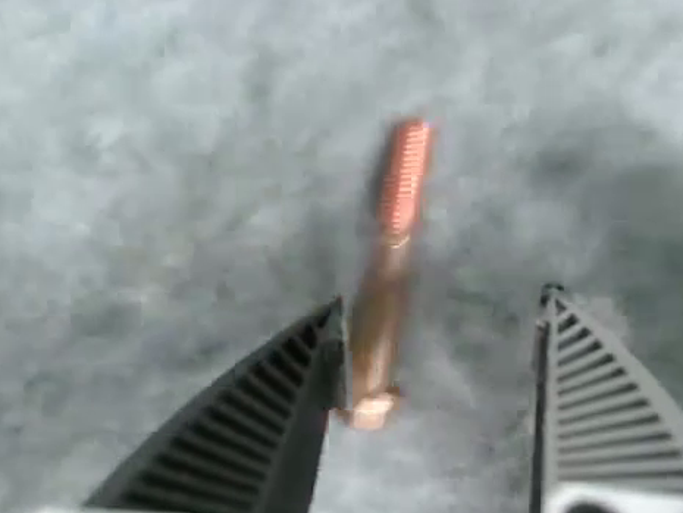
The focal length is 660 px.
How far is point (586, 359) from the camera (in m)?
0.109
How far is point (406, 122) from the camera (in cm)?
16.9
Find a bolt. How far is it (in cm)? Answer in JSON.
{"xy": [388, 265], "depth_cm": 17.3}
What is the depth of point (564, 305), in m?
0.125
